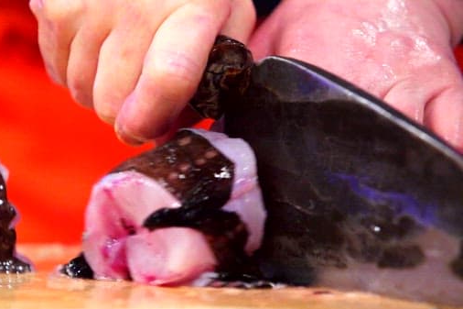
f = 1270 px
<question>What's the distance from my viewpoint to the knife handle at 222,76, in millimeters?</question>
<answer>457 millimeters.</answer>
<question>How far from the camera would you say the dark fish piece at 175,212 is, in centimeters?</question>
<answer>43 centimeters.</answer>
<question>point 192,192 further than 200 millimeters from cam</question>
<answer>Yep.</answer>
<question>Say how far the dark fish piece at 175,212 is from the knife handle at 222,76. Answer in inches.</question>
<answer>2 inches.</answer>
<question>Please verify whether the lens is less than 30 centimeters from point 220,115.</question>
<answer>Nope.</answer>
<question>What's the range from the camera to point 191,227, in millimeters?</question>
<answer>434 millimeters.</answer>
